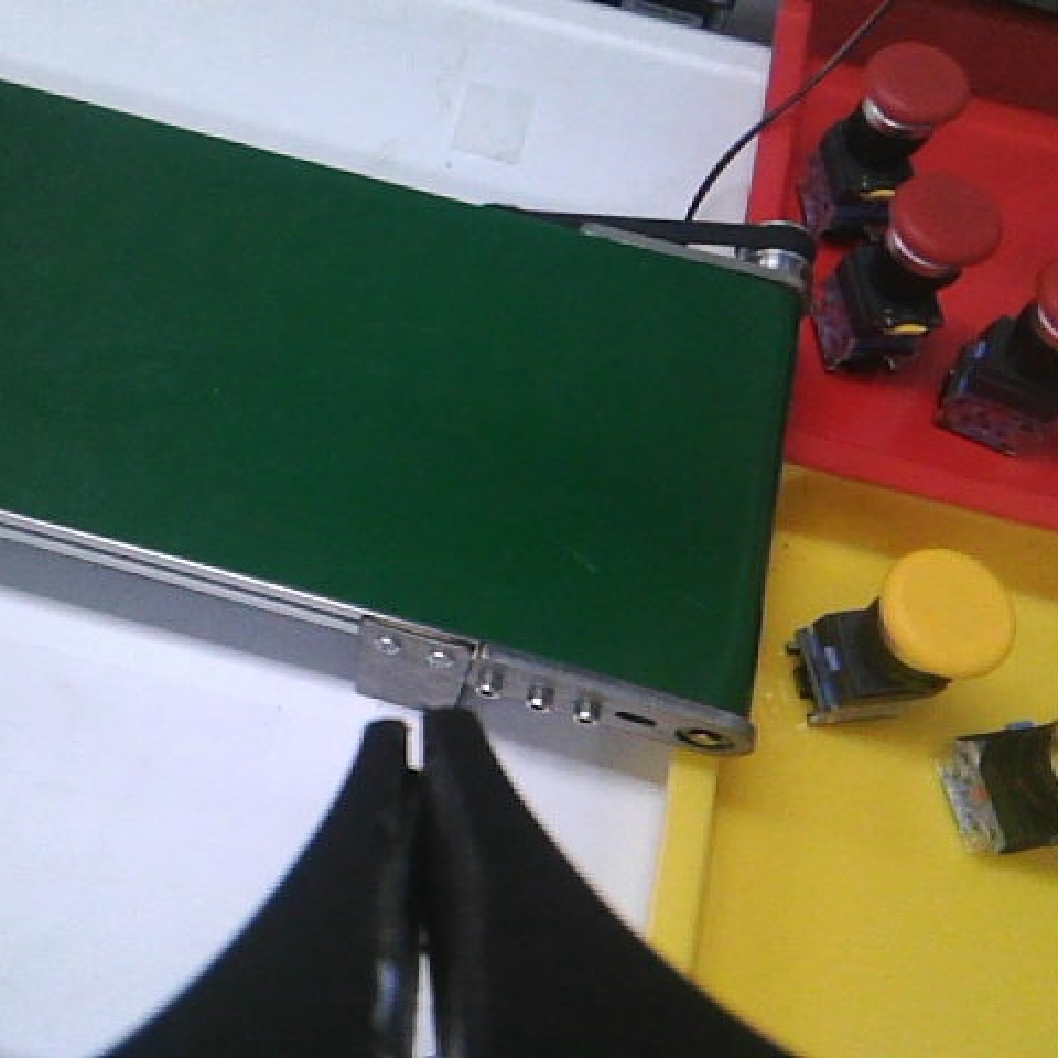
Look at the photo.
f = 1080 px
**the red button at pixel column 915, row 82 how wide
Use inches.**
About 1.4 inches.

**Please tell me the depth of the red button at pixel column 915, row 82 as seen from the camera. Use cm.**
About 39.5 centimetres.

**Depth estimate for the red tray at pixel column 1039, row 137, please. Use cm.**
About 49.4 centimetres.

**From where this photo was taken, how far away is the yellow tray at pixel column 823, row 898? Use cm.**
About 34.5 centimetres.

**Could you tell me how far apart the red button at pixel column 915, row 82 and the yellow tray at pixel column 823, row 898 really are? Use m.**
About 0.285 metres.

